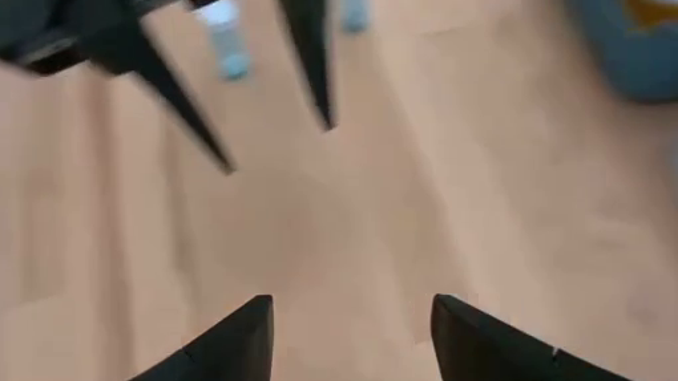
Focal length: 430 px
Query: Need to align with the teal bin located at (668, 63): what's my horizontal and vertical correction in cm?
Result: right 23.2 and up 6.5
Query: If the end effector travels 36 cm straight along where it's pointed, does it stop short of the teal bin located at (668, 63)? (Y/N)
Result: N
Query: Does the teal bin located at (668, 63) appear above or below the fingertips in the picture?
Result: above
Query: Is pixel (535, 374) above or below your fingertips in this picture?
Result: below
